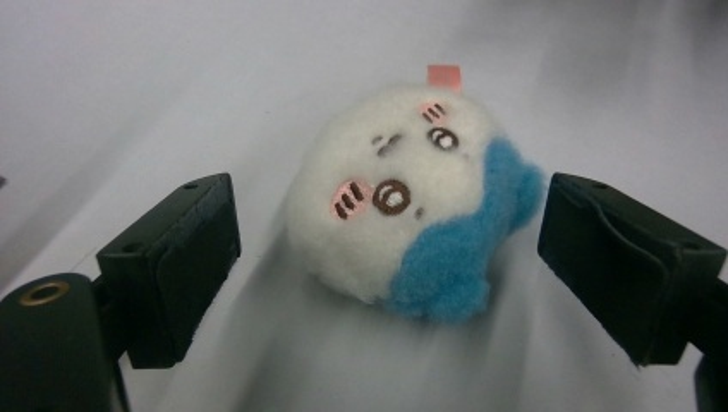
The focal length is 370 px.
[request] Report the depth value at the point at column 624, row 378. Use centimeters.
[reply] Depth: 9.3 cm.
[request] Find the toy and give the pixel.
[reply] column 404, row 206
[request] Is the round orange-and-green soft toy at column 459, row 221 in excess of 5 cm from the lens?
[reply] This photo doesn't show any round orange-and-green soft toy.
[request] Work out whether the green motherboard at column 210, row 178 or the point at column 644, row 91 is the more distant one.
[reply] This photo doesn't show any green motherboard.
